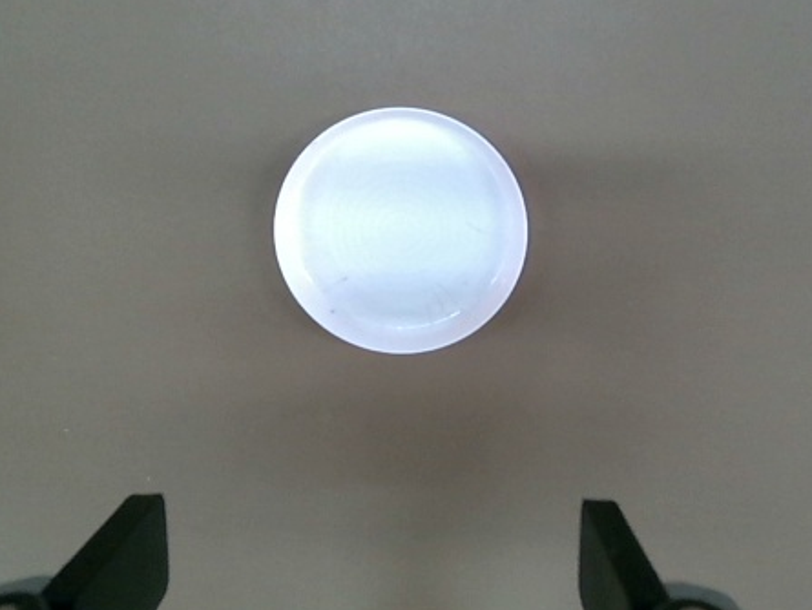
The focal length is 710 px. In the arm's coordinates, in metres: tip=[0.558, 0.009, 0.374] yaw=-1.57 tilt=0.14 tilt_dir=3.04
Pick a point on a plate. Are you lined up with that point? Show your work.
Plate: at (400, 229)
Where the gripper would land: (413, 210)
Error right in the picture ≈ -0.010 m
Error up in the picture ≈ -0.014 m
Picture right, in the arm's axes = (cos(yaw), sin(yaw)) = (cos(-1.57), sin(-1.57)) = (0.001, -1.000)
Picture up, in the arm's axes = (-sin(yaw), cos(yaw)) = (1.000, 0.001)
Move = error right × picture right + error up × picture up = -0.010 × (0.001, -1.000) + (-0.014) × (1.000, 0.001) = (-0.014, 0.010) m
Goal = tip + move = (0.558, 0.009) + (-0.014, 0.010) = (0.544, 0.019) m
Distance to move = √((-0.014)² + 0.010²) = 0.017 m
Lined up (within 0.02 m)? 0.017 < 0.02, so yes
